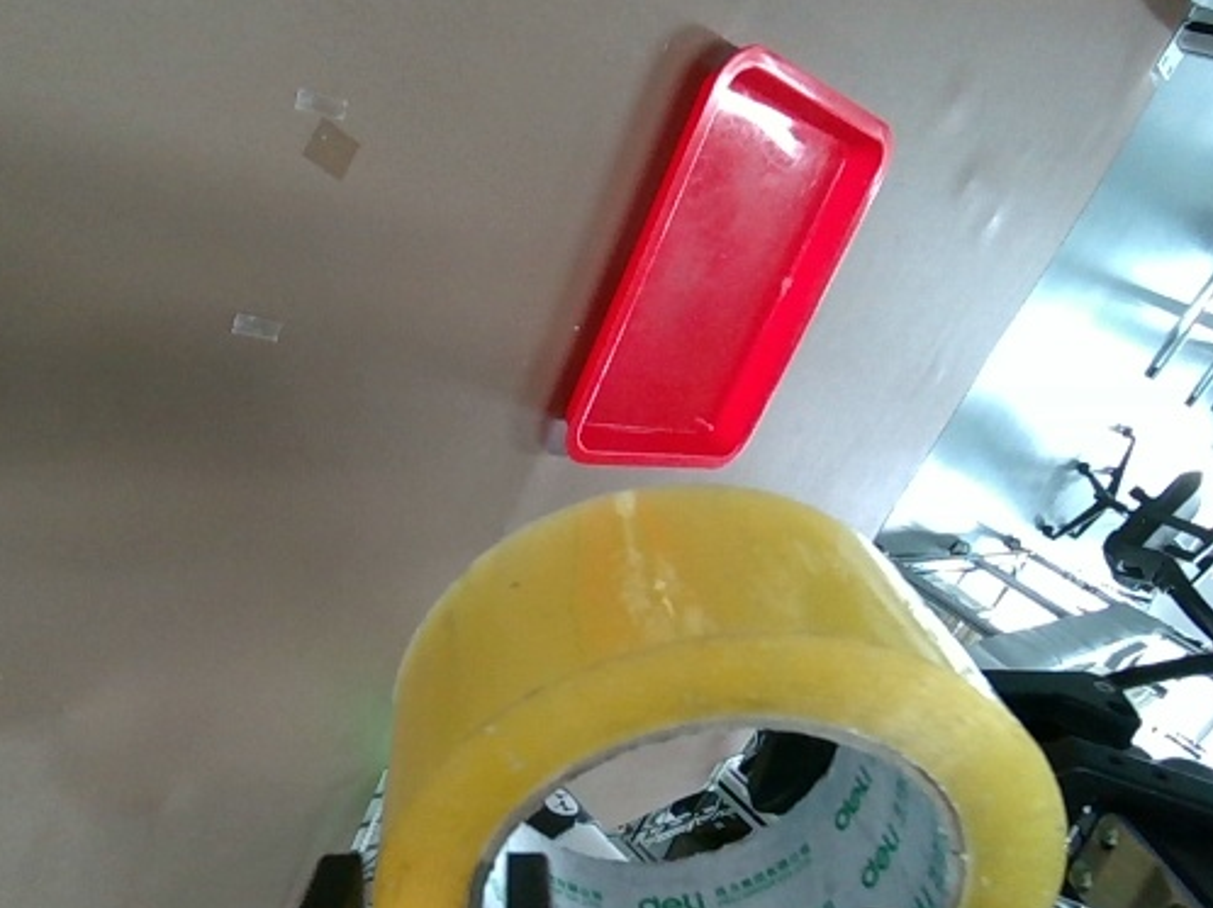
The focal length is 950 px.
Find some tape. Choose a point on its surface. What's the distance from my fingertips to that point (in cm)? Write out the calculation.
Where the fingertips would meet: pixel (438, 907), depth ≈ 16.4 cm
Tape: pixel (666, 624), depth ≈ 13.3 cm
Forward = object depth − fingertip depth = 13.3 − 16.4 = -3.1 cm
Right of the fingertips ≈ 3.4 cm
Down from the fingertips ≈ -5.2 cm
Total distance = √(forward² + right² + down²) = √((-3.1)² + 3.4² + (-5.2)²) = 6.9 cm
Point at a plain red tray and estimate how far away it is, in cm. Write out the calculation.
Location: (778, 157)
Edge pixels: (641, 464), (815, 81)
Apparent span = √((815 − 641)² + (464 − 81)²) = 421 px
Real span ≈ 34.2 cm
Depth = focal length × real span / apparent span = 950 × 34.2 / 421 = 77.2 cm
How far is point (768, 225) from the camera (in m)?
0.832
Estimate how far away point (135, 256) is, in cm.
50.4
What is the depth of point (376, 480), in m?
0.708
